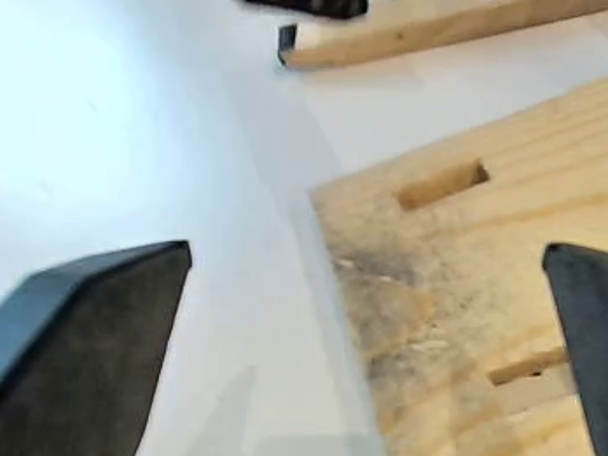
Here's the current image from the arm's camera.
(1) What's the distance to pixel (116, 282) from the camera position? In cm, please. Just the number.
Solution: 7.6
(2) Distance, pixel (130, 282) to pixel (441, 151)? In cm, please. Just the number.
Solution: 16.0
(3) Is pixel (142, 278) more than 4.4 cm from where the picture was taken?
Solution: yep
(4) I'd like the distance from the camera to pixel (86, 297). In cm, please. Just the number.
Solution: 6.9
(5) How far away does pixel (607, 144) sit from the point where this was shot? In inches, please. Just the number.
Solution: 7.4
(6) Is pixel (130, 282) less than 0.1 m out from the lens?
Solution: yep
